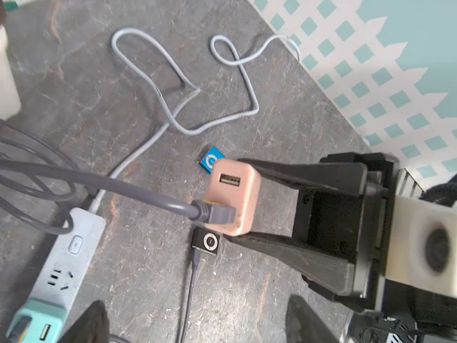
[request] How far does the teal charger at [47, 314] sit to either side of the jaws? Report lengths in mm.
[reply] Maybe 135 mm to the left.
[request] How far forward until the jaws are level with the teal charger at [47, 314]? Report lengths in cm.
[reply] Roughly 9.4 cm ahead of the tips.
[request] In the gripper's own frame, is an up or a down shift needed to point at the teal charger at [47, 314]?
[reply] You'd move down.
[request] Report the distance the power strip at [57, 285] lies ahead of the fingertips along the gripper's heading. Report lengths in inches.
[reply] 5.5 in ahead.
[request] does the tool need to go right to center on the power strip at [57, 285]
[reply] Nope.
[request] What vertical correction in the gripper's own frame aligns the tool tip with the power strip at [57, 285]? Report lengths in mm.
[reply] You'd move 147 mm down.
